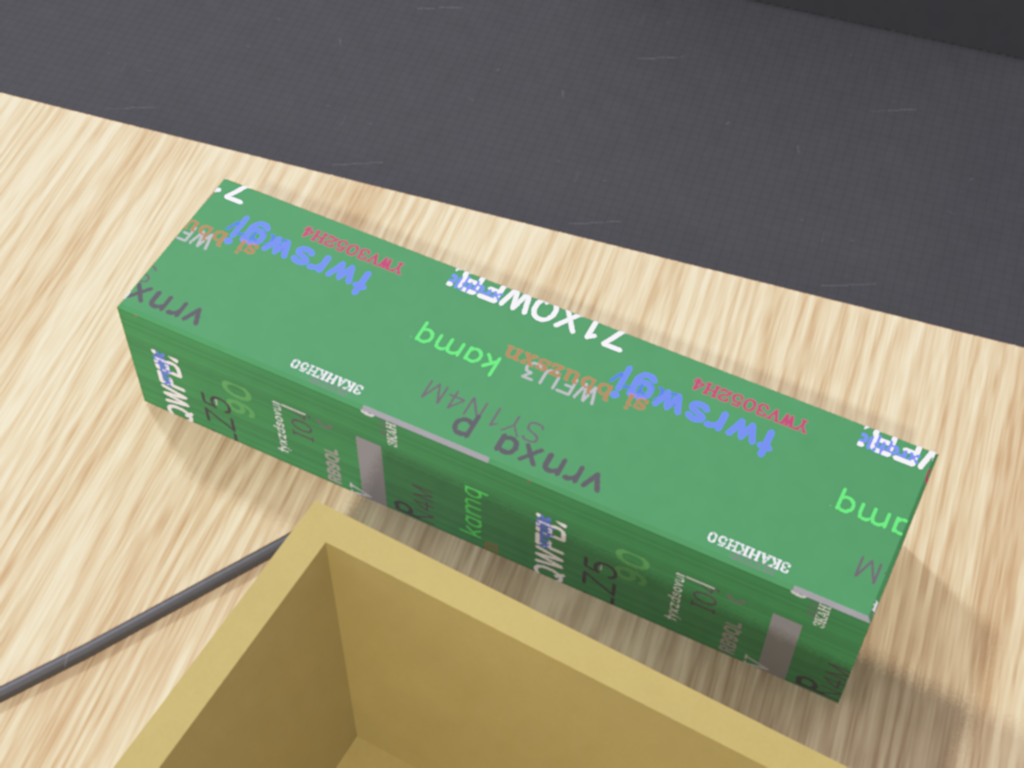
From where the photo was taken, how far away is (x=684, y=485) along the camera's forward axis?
33.3 cm

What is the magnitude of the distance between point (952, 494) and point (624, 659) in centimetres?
14.6

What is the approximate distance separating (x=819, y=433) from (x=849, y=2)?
1.39 metres

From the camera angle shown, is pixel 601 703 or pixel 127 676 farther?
pixel 127 676

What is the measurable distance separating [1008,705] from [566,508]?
105mm

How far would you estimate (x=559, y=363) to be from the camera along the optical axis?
1.154 feet

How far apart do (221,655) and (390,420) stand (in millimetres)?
93

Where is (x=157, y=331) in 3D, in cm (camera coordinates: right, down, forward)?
(-8.0, -1.2, 36.1)

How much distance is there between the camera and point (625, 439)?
1.114 ft

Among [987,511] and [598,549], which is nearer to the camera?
[598,549]

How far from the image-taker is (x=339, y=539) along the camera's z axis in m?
0.27

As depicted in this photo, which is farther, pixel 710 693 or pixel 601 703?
pixel 710 693

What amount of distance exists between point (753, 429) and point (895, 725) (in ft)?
0.23

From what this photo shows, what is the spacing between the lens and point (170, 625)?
354 millimetres

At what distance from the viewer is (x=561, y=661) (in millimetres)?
260

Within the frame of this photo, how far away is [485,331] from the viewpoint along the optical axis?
357 millimetres

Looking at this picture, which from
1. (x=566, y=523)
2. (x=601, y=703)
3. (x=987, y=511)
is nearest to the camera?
(x=601, y=703)

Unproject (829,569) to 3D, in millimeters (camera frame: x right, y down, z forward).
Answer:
(64, 37, 321)

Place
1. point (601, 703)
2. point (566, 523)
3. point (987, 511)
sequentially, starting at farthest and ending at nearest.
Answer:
point (987, 511) > point (566, 523) > point (601, 703)

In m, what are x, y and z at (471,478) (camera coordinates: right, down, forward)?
(-0.009, 0.020, 0.345)

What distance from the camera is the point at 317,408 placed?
1.158 feet

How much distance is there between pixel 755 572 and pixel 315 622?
92 mm

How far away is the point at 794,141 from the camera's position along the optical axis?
1561mm
